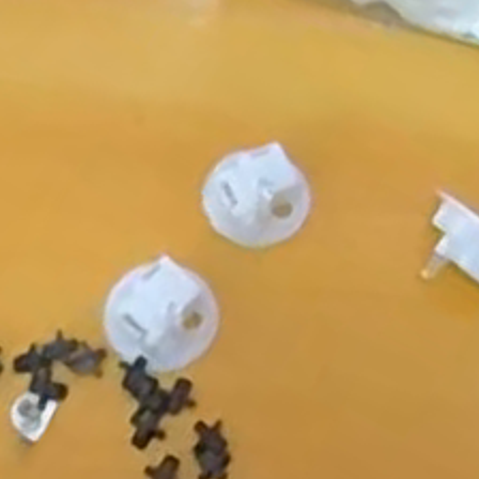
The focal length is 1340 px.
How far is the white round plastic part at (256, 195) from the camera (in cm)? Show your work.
Endpoints: (201, 195), (311, 195)
Physical size ≈ 3.4 cm
Size in the image = 311 - 201 = 110 px
Depth = focal length · physical size / size in the image = 1340 · 3.4 / 110 = 41.4 cm
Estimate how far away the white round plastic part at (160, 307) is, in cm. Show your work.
Endpoints: (161, 255), (160, 374)
Physical size ≈ 3.5 cm
Size in the image = √((161 - 160)² + (374 - 255)²) = 119 px
Depth = focal length · physical size / size in the image = 1340 · 3.5 / 119 = 39.4 cm
